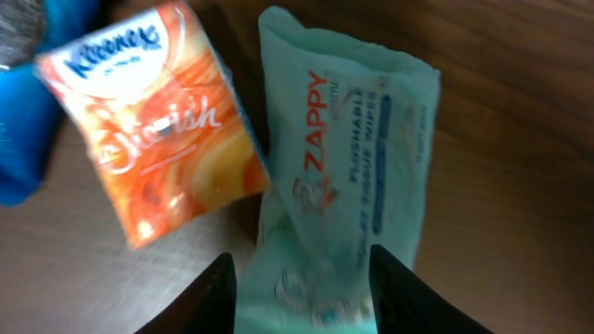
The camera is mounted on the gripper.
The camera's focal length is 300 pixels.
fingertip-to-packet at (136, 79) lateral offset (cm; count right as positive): -5.1
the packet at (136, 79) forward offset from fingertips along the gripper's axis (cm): 2.8
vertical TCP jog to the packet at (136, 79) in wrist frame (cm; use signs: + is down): -5.6
